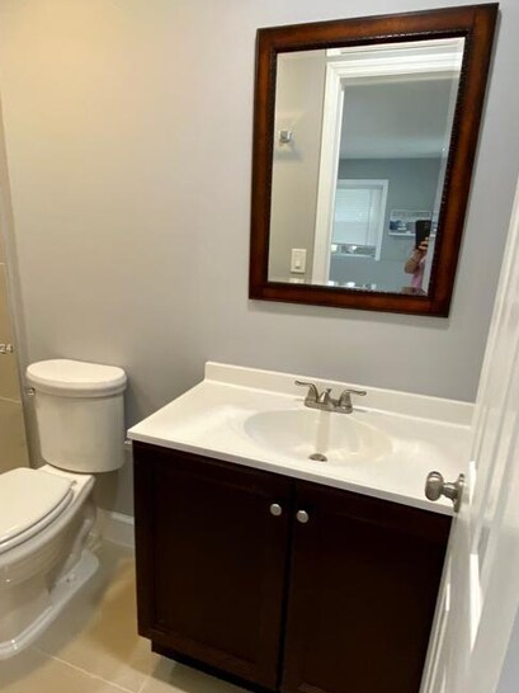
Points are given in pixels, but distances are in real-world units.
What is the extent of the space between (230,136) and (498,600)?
137 centimetres

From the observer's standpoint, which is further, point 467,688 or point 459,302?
point 459,302

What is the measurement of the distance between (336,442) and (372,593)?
423 mm

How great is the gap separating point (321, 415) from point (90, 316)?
96cm

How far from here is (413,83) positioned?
1.22 m

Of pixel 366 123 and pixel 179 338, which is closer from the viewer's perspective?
pixel 366 123

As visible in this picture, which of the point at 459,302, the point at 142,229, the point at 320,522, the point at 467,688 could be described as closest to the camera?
the point at 467,688

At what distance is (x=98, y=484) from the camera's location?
196cm

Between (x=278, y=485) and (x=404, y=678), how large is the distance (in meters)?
0.56

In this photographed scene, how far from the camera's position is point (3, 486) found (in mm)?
1564

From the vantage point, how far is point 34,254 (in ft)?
5.78

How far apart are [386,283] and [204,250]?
60 centimetres

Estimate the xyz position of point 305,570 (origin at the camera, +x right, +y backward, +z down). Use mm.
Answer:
(112, -1138, 558)

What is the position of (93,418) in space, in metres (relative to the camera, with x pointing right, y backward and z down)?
(-0.62, -1.69, 0.27)

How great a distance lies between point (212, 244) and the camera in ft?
4.97

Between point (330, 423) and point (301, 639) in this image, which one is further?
point (330, 423)

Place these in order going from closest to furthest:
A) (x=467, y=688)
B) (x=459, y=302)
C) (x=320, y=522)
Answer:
1. (x=467, y=688)
2. (x=320, y=522)
3. (x=459, y=302)

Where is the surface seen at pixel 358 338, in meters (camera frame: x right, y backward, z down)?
(0.31, -1.43, -0.02)

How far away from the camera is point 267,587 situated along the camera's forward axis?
1194 millimetres

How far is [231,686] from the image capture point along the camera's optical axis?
1410 mm

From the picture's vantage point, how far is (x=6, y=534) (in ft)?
4.44

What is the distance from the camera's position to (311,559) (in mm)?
1125

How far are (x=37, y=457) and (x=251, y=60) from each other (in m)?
1.79
